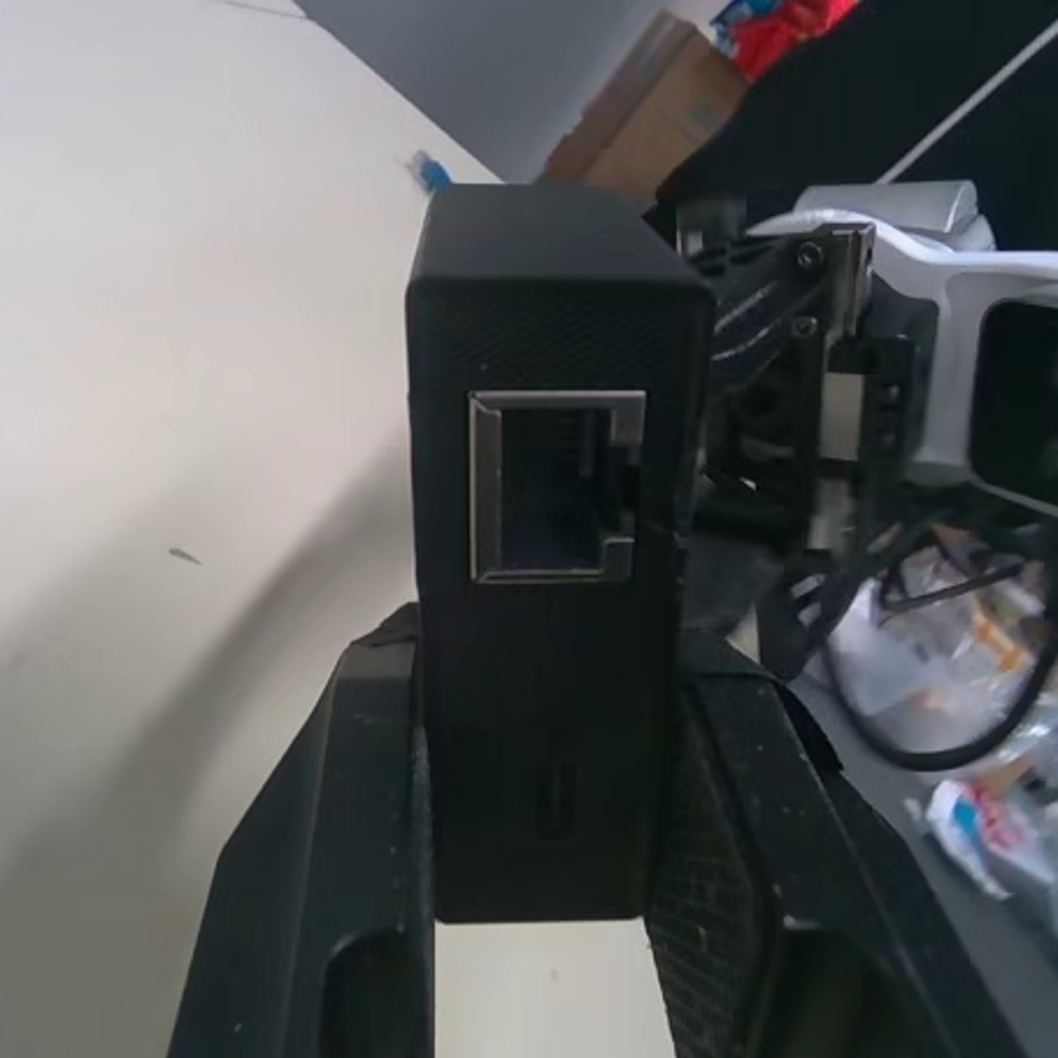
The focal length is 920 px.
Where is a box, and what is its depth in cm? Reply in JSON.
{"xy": [554, 701], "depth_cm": 7.6}
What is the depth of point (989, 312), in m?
0.171
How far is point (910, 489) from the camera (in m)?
0.193
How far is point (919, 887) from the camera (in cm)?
6.1
